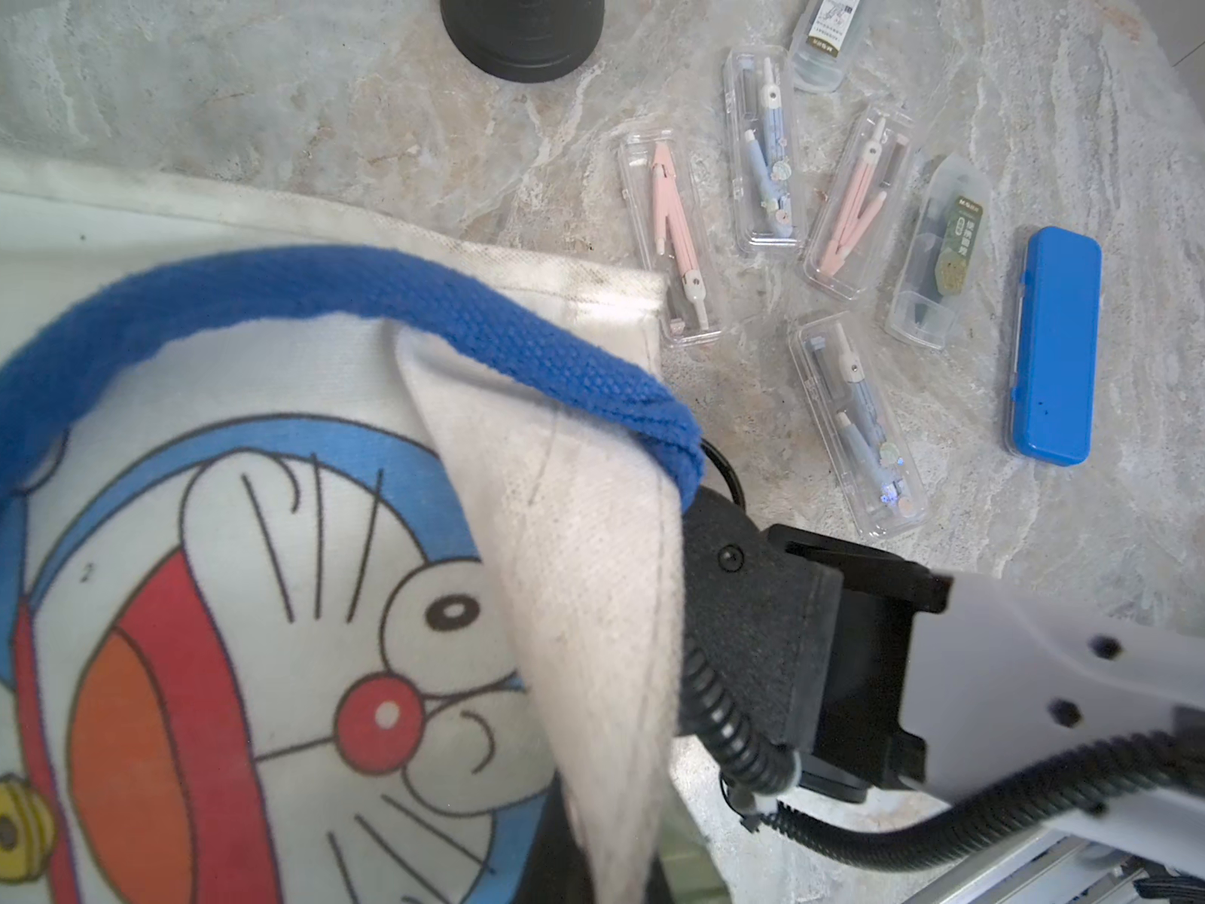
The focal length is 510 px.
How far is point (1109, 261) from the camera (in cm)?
37.8
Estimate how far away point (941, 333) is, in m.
0.35
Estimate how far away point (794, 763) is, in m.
0.12
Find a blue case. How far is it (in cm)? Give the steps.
Location: (1052, 393)
Opposite edges: (1047, 461), (1063, 230)
Apparent size = √((1063 − 1047)² + (461 − 230)²) = 232 px
Real size ≈ 15.7 cm
Distance = focal length × real size ÷ apparent size = 510 × 15.7 ÷ 232 = 34.5 cm
